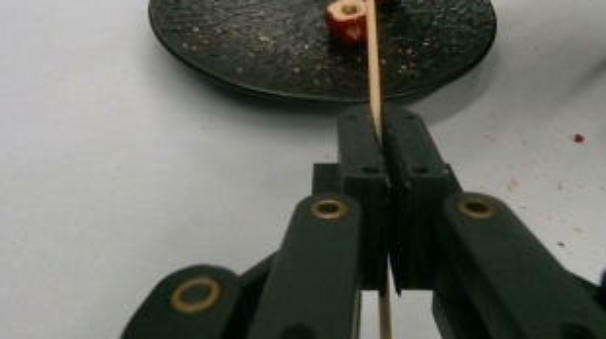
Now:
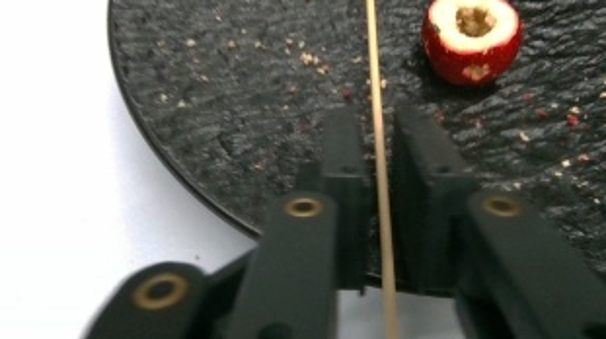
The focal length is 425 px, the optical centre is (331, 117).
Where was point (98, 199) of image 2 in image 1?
[141, 109]
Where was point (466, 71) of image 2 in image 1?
[349, 32]
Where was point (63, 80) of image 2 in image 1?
[112, 62]
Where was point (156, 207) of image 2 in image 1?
[177, 110]
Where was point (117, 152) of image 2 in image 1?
[150, 90]
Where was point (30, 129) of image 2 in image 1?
[93, 83]
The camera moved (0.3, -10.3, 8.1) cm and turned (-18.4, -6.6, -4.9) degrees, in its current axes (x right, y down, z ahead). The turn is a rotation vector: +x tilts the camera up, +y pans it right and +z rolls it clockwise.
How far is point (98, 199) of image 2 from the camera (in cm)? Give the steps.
Same point in image 1: (141, 109)
Lens distortion: small
With the camera's turn undone = (141, 109) rotated by (18.4, 6.6, 4.9) degrees = (195, -45)
Disparity in y = -45 - 199 = -244 px
Pixels from centre = -45 - 117 = -162 px
Depth = (focal length · move down - pixels from centre · move ahead) / disparity = (425 · (-10.3) - (-162) · 8.1) / (-244) = (-4377.5 - (-1312.2)) / (-244) = -3065.3 / (-244) = 12.6 cm
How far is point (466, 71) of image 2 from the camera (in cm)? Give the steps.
Same point in image 1: (349, 32)
Lens distortion: small
With the camera's turn undone = (349, 32) rotated by (18.4, 6.6, 4.9) degrees = (419, -123)
Disparity in y = -123 - 71 = -194 px
Pixels from centre = -123 - 117 = -240 px
Depth = (focal length · move down - pixels from centre · move ahead) / disparity = (425 · (-10.3) - (-240) · 8.1) / (-194) = (-4377.5 - (-1944)) / (-194) = -2433.5 / (-194) = 12.5 cm
